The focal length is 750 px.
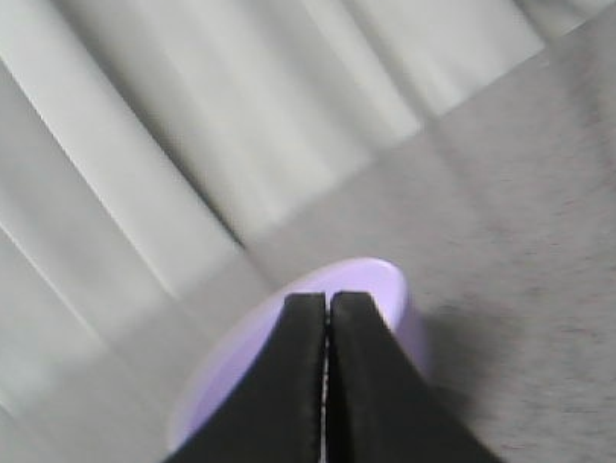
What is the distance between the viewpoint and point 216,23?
0.746 metres

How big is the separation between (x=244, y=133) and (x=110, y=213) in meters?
0.169

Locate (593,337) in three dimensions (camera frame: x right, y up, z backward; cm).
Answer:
(12.2, -4.5, -33.0)

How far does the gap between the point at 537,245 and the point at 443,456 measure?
0.362 metres

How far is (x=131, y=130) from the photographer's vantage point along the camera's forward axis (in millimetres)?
767

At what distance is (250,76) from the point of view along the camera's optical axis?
76.5 centimetres

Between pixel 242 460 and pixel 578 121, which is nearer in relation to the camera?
pixel 242 460

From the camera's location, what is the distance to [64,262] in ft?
2.716

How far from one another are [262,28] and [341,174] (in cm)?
17.0

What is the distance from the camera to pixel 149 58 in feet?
2.499

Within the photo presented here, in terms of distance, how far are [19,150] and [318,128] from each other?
12.11 inches

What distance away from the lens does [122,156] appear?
77.9cm

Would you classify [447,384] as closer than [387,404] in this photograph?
No

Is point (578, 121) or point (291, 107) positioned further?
point (291, 107)

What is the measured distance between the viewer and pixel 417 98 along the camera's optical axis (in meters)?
0.771

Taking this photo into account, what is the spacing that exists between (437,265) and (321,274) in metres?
0.089

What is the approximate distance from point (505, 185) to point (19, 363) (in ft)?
1.979

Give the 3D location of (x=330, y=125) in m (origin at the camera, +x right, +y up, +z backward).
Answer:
(0.024, 0.109, -0.779)

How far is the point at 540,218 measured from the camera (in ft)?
1.456

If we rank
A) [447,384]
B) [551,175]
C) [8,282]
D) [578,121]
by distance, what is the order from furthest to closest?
[8,282] → [578,121] → [551,175] → [447,384]

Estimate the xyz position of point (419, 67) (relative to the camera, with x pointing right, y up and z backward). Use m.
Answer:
(0.114, 0.167, -0.764)

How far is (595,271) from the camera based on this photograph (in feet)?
1.208

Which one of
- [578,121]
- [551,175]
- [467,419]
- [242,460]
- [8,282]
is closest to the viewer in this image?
[242,460]
